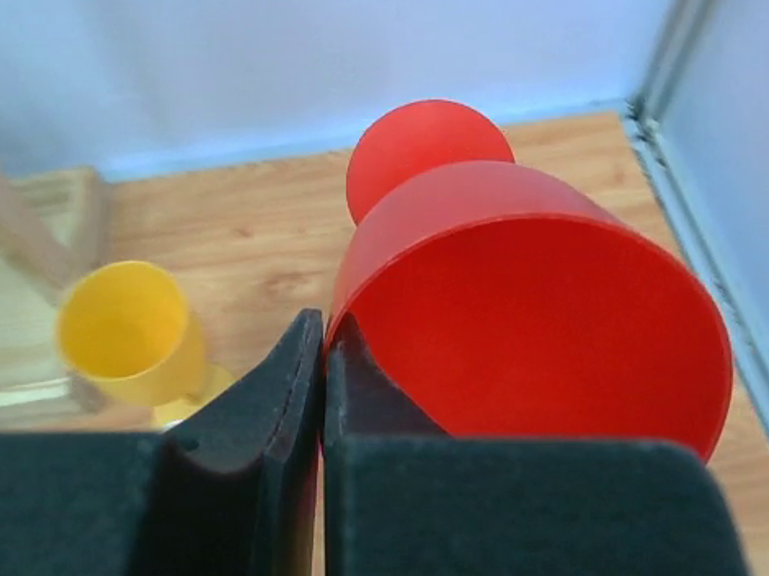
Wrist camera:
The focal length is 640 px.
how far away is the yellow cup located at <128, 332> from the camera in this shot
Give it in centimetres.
About 44.7 cm from the camera.
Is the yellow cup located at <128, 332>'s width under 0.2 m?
yes
